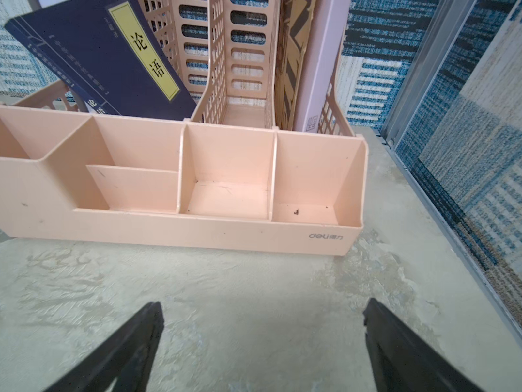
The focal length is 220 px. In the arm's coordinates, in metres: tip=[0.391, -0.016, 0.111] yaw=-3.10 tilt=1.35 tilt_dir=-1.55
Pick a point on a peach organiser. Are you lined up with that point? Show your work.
Peach organiser: pixel (158, 234)
Where the gripper would land if lowered vertically: (251, 381)
Gap right in the image ≈ -0.090 m
Gap up in the image ≈ 0.090 m
Image right, in the arm's axes = (cos(yaw), sin(yaw)) = (cos(-3.10), sin(-3.10)) = (-0.999, -0.042)
Image up, in the arm's axes = (-sin(yaw), cos(yaw)) = (0.042, -0.999)
Move = gap right × image right + gap up × image up = -0.090 × (-0.999, -0.042) + 0.090 × (0.042, -0.999) = (0.094, -0.086) m
Target = tip + move = (0.391, -0.016) + (0.094, -0.086) = (0.485, -0.102) m
Distance to move = √(0.094² + (-0.086)²) = 0.127 m
Lined up (within 0.02 m)? 0.127 ≥ 0.02, so no
